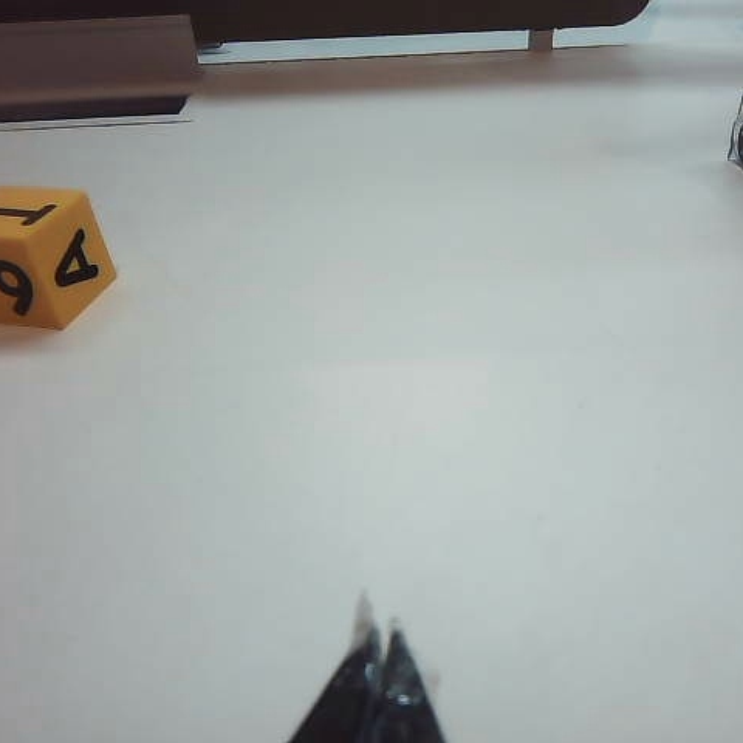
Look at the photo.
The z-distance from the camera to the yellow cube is 321 mm.
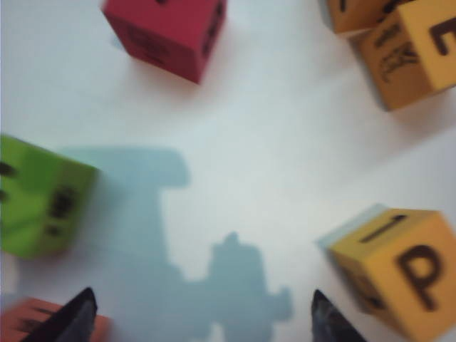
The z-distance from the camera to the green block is 156 mm.
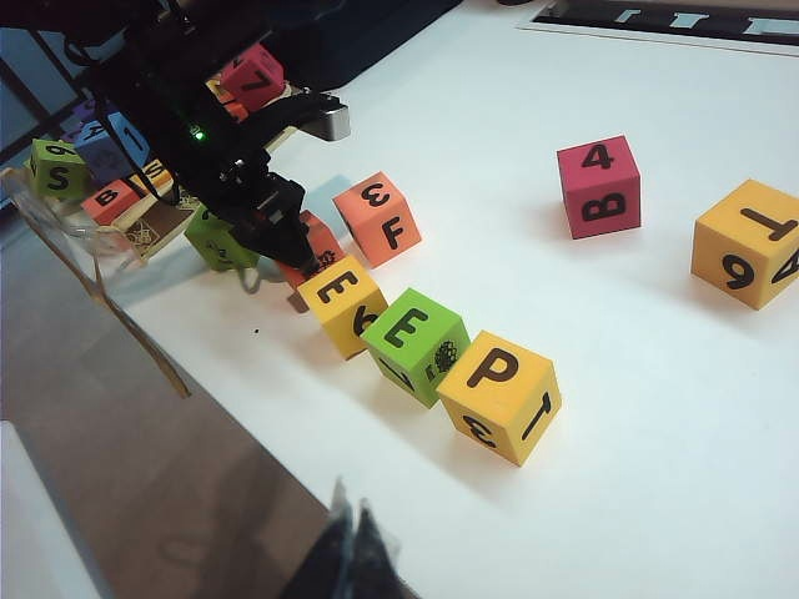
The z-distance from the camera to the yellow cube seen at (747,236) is 341 mm.
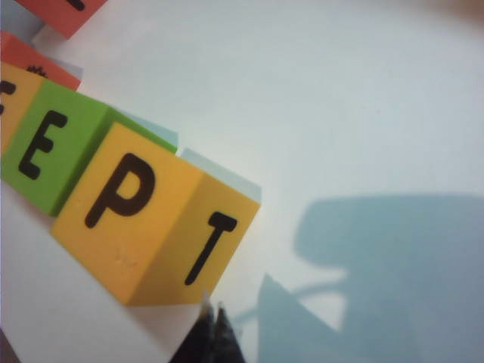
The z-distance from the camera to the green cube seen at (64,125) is 149 mm.
